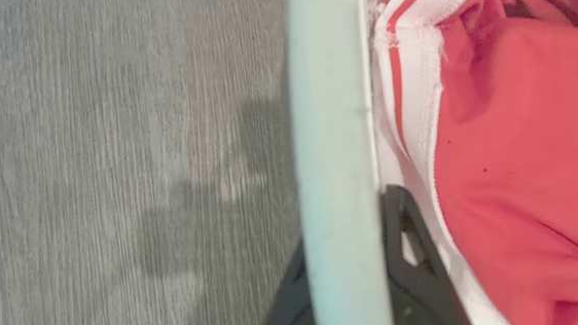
> I'd like to know the distance between point <540, 210> and point <525, 75>.
[A] 188 millimetres [B] 384 millimetres [C] 92 millimetres [D] 45 millimetres
D
> Which of point <220, 137> or point <547, 4> is the shorter distance from the camera?
[A] point <547, 4> [B] point <220, 137>
A
> Give the range difference of point <11, 9> relative to point <540, 210>.
[A] 109 millimetres [B] 443 millimetres [C] 219 millimetres
C
> Depth-wise, which is further back, point <107, 69> or point <525, 75>?
[A] point <525, 75> [B] point <107, 69>
B
> At what distance from the camera does point <216, 176> appear?
[A] 368 millimetres [B] 91 millimetres [C] 183 millimetres
A
> How far off is point <547, 4> from point <11, 9>?
[A] 351 millimetres [B] 677 millimetres
A
